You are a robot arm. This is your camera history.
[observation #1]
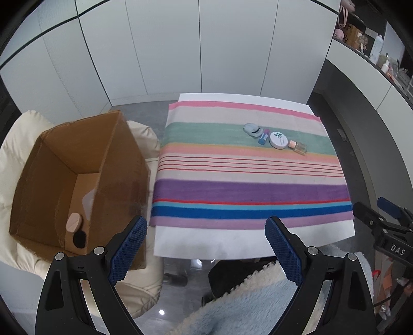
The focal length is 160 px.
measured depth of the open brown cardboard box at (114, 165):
220 millimetres
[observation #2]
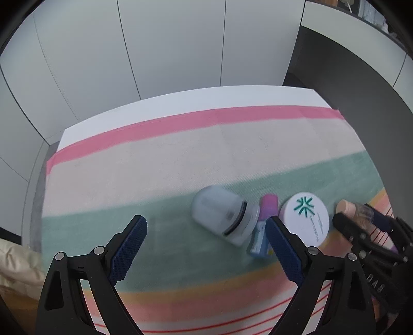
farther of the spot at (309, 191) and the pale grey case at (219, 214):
the spot at (309, 191)
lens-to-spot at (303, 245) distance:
72 millimetres
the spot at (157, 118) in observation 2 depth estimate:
199 millimetres
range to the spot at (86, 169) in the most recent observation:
159 millimetres
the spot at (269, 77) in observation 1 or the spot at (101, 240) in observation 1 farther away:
the spot at (269, 77) in observation 1
